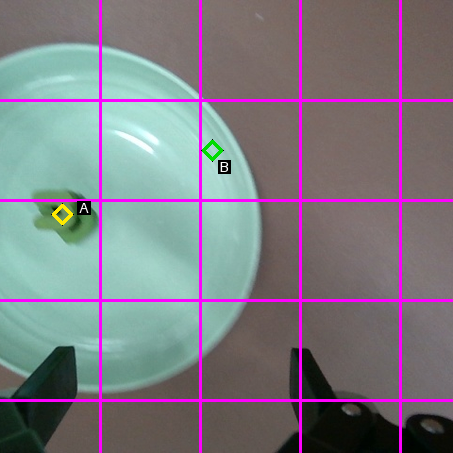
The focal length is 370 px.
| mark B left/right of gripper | Right. |
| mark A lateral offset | Left by 7.2 cm. |
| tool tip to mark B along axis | 5.6 cm. |
